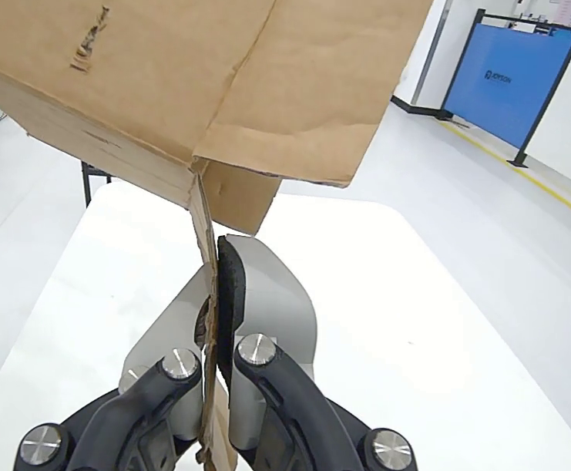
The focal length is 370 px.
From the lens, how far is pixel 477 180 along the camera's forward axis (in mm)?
3021

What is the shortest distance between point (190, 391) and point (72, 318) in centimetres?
37.2

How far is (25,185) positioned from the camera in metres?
1.602

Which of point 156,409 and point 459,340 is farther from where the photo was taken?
point 459,340

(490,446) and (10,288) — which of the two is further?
(10,288)

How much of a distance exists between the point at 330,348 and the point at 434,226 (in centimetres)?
201.0

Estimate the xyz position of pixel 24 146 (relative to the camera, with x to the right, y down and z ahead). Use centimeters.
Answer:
(-147.7, -50.3, 193.9)

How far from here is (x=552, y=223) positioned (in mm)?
2592

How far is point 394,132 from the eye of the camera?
3.814 m

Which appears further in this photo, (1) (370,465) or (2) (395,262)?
(2) (395,262)

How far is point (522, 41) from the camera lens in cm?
345.8

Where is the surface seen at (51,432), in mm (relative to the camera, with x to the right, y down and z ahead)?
(-48, 40, 68)

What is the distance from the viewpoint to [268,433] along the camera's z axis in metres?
0.082

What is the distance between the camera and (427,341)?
474mm

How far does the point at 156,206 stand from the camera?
60.0 cm

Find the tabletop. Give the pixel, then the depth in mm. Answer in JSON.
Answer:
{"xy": [377, 321], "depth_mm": 487}

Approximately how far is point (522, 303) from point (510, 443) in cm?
163.8

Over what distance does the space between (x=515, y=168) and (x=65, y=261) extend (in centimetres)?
376.6
